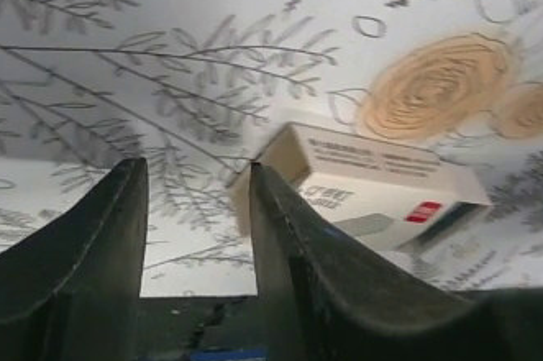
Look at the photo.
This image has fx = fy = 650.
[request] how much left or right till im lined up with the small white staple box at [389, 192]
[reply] Around 1.9 inches right.
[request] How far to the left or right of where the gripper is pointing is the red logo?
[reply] About 2.4 inches right, I think.
